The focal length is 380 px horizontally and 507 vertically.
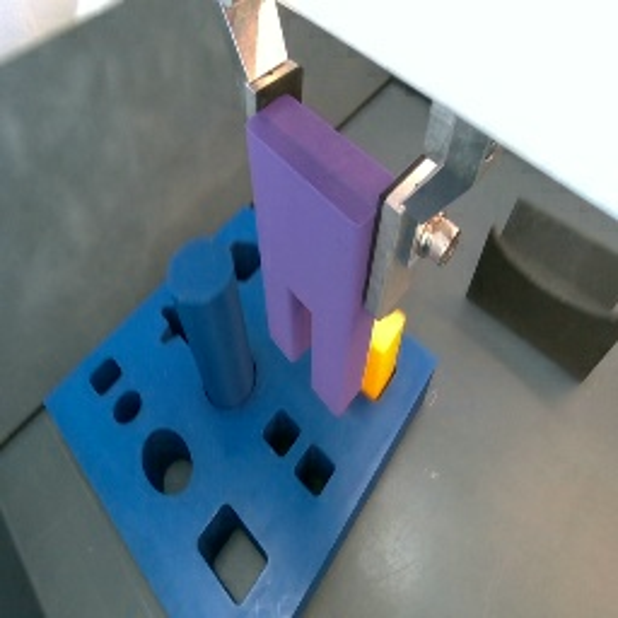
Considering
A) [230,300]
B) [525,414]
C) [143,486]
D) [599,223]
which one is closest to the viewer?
[230,300]

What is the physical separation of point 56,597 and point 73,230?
239 millimetres

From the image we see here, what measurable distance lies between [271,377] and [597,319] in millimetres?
272

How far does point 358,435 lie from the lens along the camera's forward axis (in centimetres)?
28.1

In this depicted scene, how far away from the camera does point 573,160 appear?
63mm

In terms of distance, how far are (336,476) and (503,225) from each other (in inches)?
12.81

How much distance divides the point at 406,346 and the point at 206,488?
178 mm

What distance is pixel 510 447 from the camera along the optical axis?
0.324 metres

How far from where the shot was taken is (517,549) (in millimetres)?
287

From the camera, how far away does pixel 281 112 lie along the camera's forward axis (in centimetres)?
14.0

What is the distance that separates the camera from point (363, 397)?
29.5cm

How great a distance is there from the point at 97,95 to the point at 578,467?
51.2 centimetres

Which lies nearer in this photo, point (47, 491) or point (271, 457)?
point (271, 457)

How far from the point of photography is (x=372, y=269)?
0.418 feet

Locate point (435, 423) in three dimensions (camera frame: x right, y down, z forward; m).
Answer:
(0.119, 0.075, 0.336)

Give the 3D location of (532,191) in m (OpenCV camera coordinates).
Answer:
(0.291, -0.113, 0.472)

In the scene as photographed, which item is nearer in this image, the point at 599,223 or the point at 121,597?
the point at 121,597

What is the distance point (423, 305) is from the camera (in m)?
0.397

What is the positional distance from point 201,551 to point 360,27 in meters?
0.259

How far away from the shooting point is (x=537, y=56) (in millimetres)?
60

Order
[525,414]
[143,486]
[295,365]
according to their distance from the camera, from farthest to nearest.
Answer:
[525,414] > [295,365] > [143,486]

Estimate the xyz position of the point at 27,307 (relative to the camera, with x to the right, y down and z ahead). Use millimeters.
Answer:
(-253, -3, 345)
